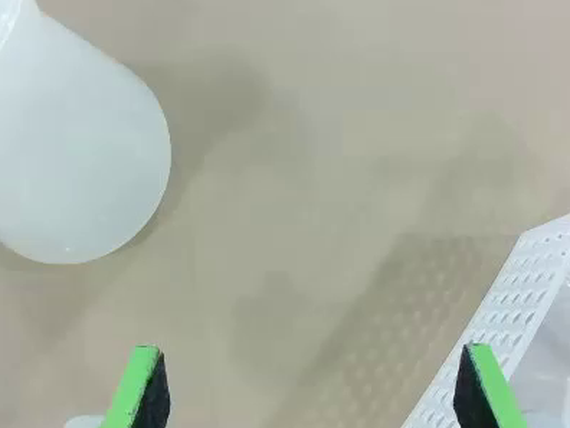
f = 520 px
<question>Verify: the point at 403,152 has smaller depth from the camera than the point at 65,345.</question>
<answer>No</answer>
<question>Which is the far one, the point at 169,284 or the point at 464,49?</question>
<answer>I think the point at 464,49.</answer>
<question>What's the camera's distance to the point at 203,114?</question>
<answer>It's about 10.6 inches away.</answer>
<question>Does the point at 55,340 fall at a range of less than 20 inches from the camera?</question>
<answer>Yes</answer>
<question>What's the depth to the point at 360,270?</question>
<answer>About 10.6 inches.</answer>
